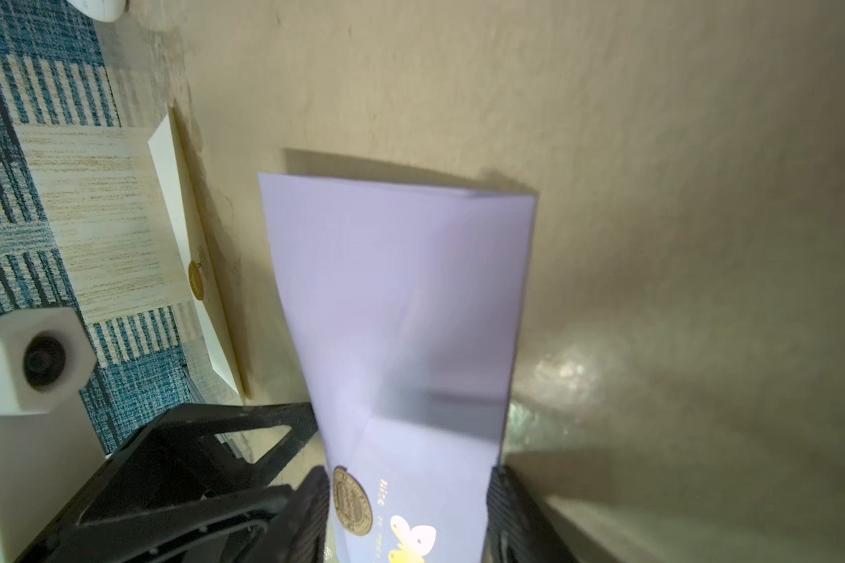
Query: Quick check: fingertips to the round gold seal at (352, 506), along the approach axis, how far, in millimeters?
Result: 43
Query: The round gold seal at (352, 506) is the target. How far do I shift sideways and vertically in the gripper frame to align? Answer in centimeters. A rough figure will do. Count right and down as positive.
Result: [-3, 7]
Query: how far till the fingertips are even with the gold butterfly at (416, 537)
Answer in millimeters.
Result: 18
